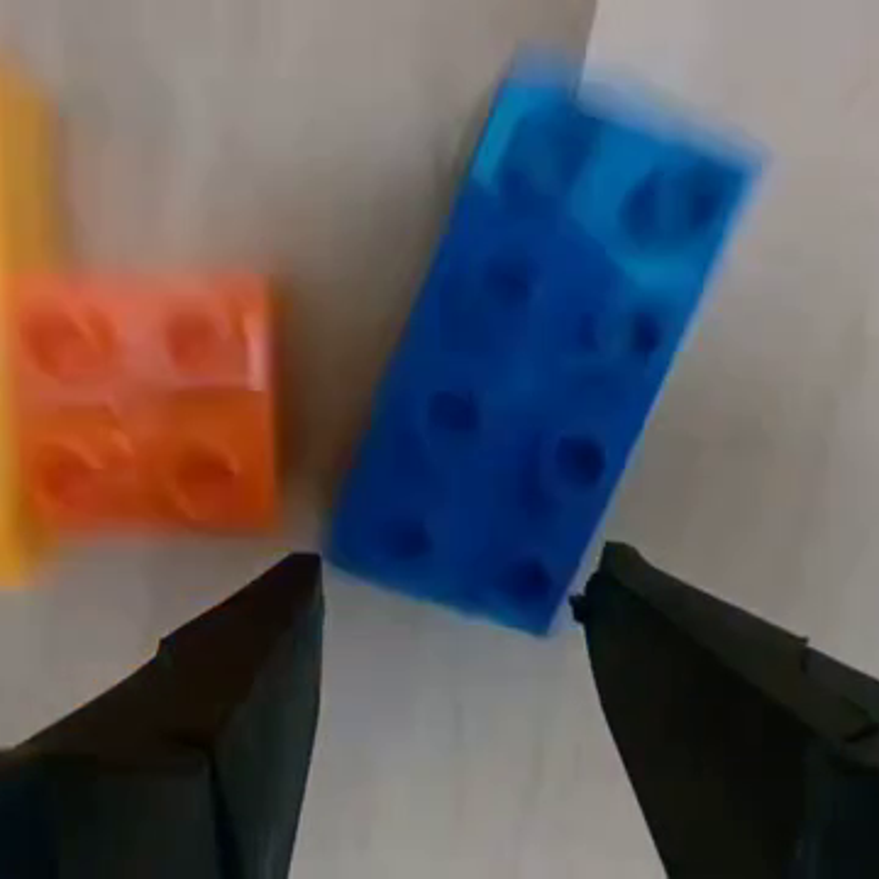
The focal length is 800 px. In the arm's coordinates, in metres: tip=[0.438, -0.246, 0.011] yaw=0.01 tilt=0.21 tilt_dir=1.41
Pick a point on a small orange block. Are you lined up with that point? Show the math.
Small orange block: at (140, 350)
Where the gripper would land: (450, 579)
Offset right in the picture ≈ -0.038 m
Offset up in the picture ≈ 0.032 m
Picture right, in the arm's axes = (cos(yaw), sin(yaw)) = (cos(0.01), sin(0.01)) = (1.000, 0.010)
Picture up, in the arm's axes = (-sin(yaw), cos(yaw)) = (-0.010, 1.000)
Move = offset right * picture right + offset up * picture up = -0.038 * (1.000, 0.010) + 0.032 * (-0.010, 1.000) = (-0.038, 0.032) m
New position = tip + move = (0.438, -0.246) + (-0.038, 0.032) = (0.400, -0.214) m
Length of the move = sqrt((-0.038)^2 + 0.032^2) = 0.050 m
Lined up (within 0.02 m)? 0.050 >= 0.02, so no
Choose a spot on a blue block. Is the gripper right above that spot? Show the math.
Blue block: at (601, 191)
Where the gripper would land: (450, 579)
Offset right in the picture ≈ 0.015 m
Offset up in the picture ≈ 0.050 m
Picture right, in the arm's axes = (cos(yaw), sin(yaw)) = (cos(0.01), sin(0.01)) = (1.000, 0.010)
Picture up, in the arm's axes = (-sin(yaw), cos(yaw)) = (-0.010, 1.000)
Move = offset right * picture right + offset up * picture up = 0.015 * (1.000, 0.010) + 0.050 * (-0.010, 1.000) = (0.014, 0.050) m
New position = tip + move = (0.438, -0.246) + (0.014, 0.050) = (0.452, -0.196) m
Length of the move = sqrt(0.014^2 + 0.050^2) = 0.052 m
Lined up (within 0.02 m)? 0.052 >= 0.02, so no
